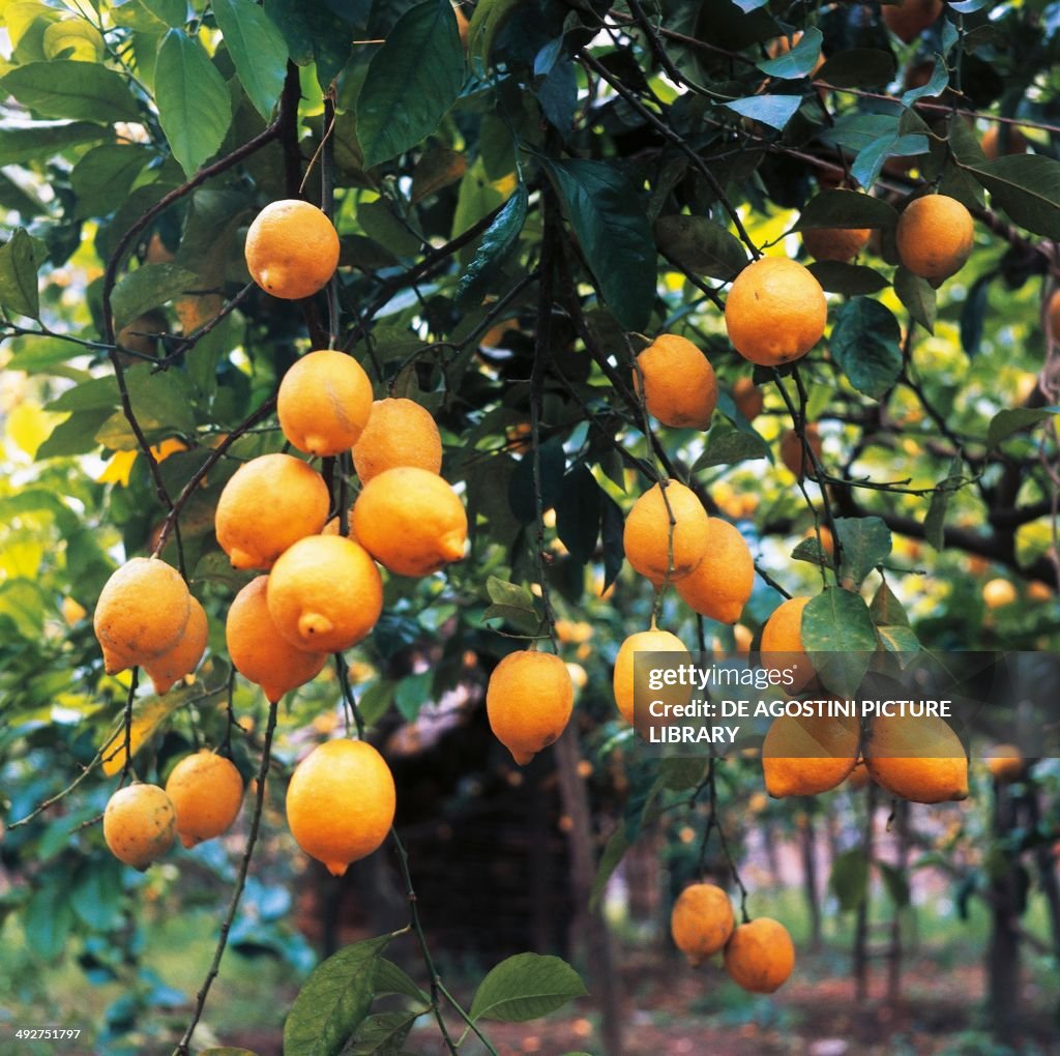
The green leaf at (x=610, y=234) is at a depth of 1071 millimetres.
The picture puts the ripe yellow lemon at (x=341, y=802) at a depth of 960 millimetres.
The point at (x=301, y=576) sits 904 millimetres from the camera.
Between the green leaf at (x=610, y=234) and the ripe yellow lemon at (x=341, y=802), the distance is 410 millimetres.
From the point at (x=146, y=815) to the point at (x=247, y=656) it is 204 millimetres.
